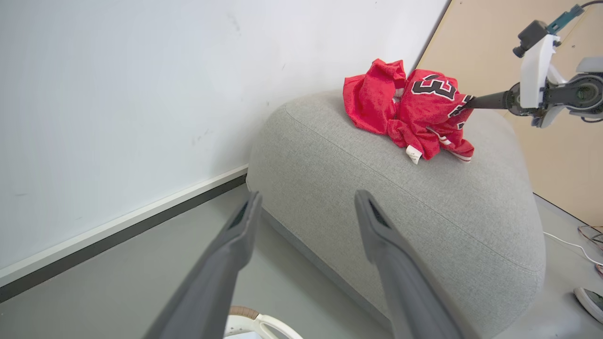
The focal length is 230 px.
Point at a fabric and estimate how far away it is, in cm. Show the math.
Location: (401, 107)
Endpoints: (343, 92), (462, 128)
Span in the image = √((462 - 343)² + (128 - 92)²) = 124 px
Real span ≈ 21.9 cm
Distance = focal length · real span / span in the image = 230 · 21.9 / 124 = 40.6 cm
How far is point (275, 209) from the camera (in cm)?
50.8
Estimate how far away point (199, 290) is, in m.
0.061
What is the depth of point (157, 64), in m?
0.349
